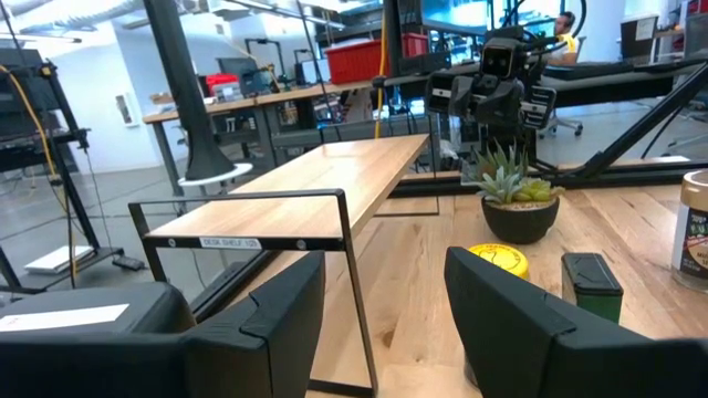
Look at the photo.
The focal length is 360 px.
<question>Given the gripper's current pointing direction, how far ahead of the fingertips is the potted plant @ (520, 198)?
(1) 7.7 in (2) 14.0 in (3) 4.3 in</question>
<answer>2</answer>
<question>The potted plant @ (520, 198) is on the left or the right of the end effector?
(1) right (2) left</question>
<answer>1</answer>
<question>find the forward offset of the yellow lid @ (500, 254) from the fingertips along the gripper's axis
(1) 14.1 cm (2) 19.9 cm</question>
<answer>1</answer>
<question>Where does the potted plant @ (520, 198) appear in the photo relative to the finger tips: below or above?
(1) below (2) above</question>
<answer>2</answer>
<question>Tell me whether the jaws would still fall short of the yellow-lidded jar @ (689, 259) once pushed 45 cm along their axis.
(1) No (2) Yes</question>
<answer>1</answer>
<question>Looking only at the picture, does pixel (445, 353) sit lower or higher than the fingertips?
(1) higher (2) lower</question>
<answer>2</answer>
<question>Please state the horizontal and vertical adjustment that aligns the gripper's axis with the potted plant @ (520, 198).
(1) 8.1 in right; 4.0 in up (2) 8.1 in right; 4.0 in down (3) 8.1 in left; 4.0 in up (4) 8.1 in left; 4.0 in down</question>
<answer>2</answer>
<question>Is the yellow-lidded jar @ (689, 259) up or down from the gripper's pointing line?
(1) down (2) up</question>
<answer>1</answer>
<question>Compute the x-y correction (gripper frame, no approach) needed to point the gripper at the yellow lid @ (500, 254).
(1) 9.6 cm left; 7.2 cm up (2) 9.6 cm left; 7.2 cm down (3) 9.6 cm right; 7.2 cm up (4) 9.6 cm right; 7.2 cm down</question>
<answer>4</answer>
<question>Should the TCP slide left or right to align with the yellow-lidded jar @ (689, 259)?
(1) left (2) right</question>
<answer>2</answer>
